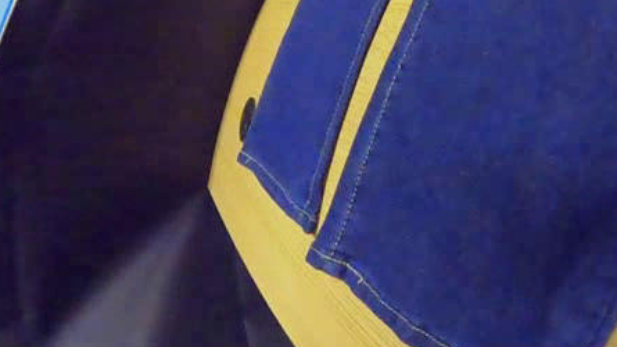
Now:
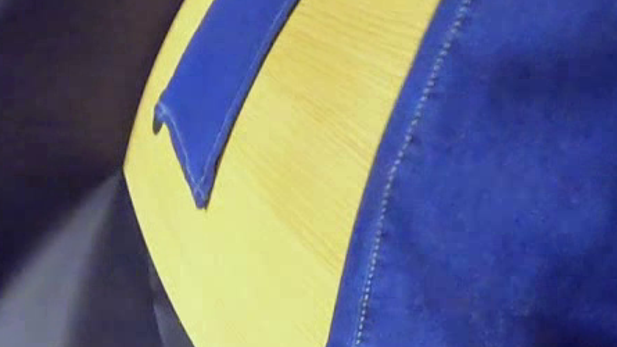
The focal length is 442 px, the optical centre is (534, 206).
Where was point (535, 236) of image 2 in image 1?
[543, 109]
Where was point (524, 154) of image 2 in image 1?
[530, 57]
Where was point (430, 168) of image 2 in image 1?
[468, 86]
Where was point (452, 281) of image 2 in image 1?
[487, 160]
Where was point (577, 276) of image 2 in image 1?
[574, 128]
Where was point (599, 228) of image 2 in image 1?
[585, 90]
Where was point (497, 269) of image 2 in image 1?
[518, 141]
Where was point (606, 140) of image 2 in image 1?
[582, 33]
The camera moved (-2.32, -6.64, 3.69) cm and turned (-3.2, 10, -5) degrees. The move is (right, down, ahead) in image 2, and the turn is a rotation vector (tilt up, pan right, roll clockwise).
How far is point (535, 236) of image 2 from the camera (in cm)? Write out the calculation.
Match in image 1: (543, 109)
Lens distortion: too large to triangulate
Depth ≈ 13.6 cm
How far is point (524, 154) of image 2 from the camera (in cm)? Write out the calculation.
Match in image 1: (530, 57)
Lens distortion: too large to triangulate
Depth ≈ 14.0 cm
